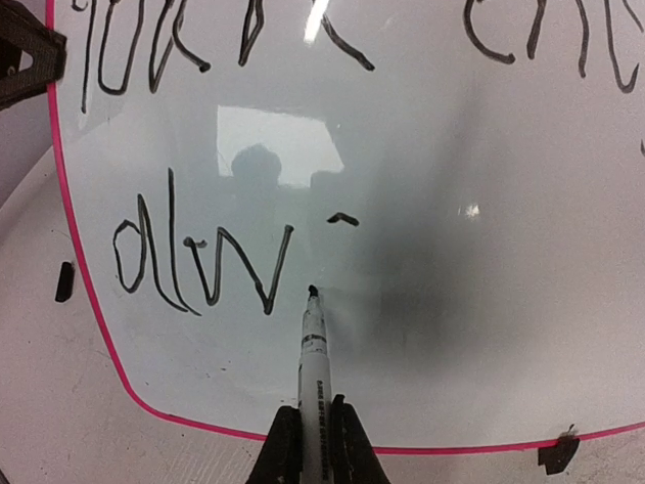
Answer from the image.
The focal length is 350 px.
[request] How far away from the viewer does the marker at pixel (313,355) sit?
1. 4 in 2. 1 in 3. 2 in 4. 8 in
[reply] 1
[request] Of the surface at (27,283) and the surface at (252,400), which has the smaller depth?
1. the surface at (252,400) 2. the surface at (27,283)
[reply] 1
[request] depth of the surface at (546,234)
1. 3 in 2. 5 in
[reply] 2
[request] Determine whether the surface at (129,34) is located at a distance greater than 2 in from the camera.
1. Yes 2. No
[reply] 1
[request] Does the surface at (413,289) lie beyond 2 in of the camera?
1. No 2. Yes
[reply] 2
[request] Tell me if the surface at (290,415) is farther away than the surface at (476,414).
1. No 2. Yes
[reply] 1
